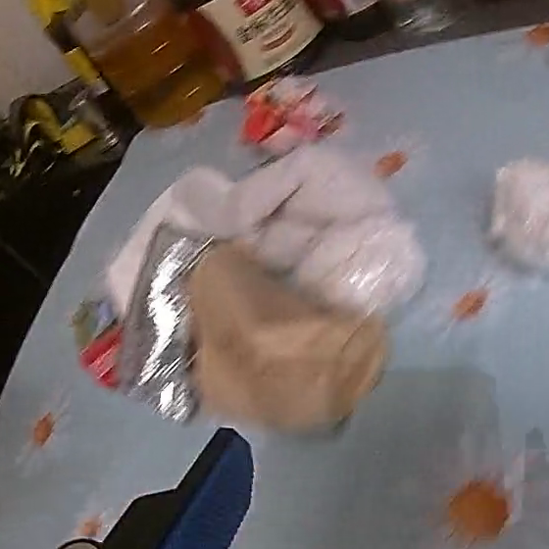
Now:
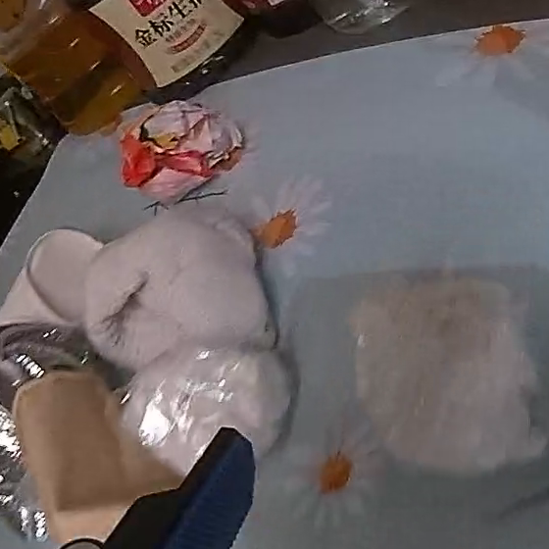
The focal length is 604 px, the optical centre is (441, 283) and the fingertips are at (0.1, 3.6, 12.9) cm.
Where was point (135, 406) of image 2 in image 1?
[301, 276]
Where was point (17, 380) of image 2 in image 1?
[180, 268]
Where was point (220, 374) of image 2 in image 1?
[387, 229]
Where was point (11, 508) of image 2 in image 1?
[160, 385]
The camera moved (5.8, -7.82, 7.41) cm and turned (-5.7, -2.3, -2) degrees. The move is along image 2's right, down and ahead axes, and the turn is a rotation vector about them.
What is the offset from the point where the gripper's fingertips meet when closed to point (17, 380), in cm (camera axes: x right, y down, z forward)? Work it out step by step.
Same point in image 1: (180, 268)
Lens distortion: too large to triangulate
Estimated depth ≈ 19.1 cm
Right of the camera ≈ -16.6 cm
Down from the camera ≈ 3.8 cm
Offset = (right, down, depth) - fingertips = (-16.6, 3.8, 19.1) - (0.1, 3.6, 12.9) = (-16.7, 0.2, 6.2) cm
Between the fingers? no
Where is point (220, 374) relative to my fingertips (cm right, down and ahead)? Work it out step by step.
Same point in image 1: (387, 229)
Lens distortion: noticeable, but triangulation still works here
Corrected for the turn = (387, 229) rotated by (5.7, 2.3, 2) degrees = (414, 166)
Disparity in y = 166 - 374 = -208 px
Pixels from centre = 166 - 283 = -117 px
Depth = (focal length * move down - pixels from centre * move ahead) / disparity = (604 * (-7.82) - (-117) * 7.41) / (-208) = (-4723.28 - (-866.97)) / (-208) = -3856.31 / (-208) = 18.5 cm
Right of the camera ≈ -7.2 cm
Down from the camera ≈ 3.0 cm
Offset = (right, down, depth) - fingertips = (-7.2, 3.0, 18.5) - (0.1, 3.6, 12.9) = (-7.3, -0.6, 5.6) cm
Between the fingers? no
